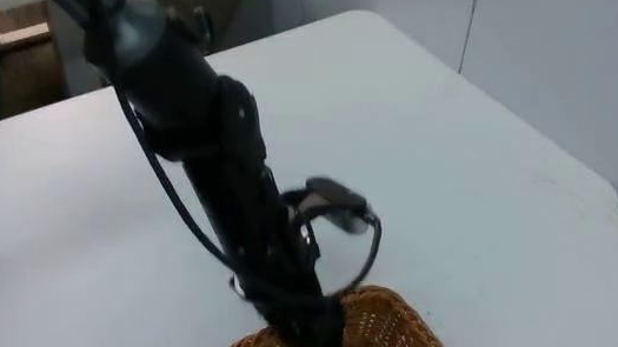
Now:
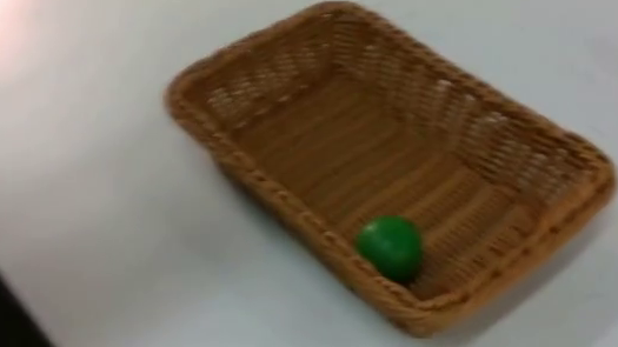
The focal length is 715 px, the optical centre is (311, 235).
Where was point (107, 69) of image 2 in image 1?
[160, 294]
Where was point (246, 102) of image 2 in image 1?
out of view
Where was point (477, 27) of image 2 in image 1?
[508, 307]
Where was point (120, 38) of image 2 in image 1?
[177, 256]
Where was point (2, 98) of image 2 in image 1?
[60, 311]
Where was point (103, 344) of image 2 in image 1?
out of view
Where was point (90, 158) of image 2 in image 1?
out of view
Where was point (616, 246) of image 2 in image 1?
out of view
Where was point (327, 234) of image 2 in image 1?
out of view
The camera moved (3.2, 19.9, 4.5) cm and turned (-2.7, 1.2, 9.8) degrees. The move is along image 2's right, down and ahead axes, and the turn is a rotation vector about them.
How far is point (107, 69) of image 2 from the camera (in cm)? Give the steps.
In image 1: (160, 294)
Lens distortion: small
With the camera's turn undone = (160, 294) rotated by (2.7, -1.2, -9.8) degrees = (154, 287)
Parallax in y = 287 − 69 = 218 px
Pixels from centre = 287 − 235 = 52 px
Depth = (focal length × move down − pixels from centre × move ahead) ÷ parallax = (715 × 19.9 − 52 × 4.5) ÷ 218 = (14228.5 − 234) ÷ 218 = 13994.5 ÷ 218 = 64.2 cm
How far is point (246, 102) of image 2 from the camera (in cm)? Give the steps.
In image 1: out of view, so can't triangulate
Estimated depth ≈ 57.5 cm
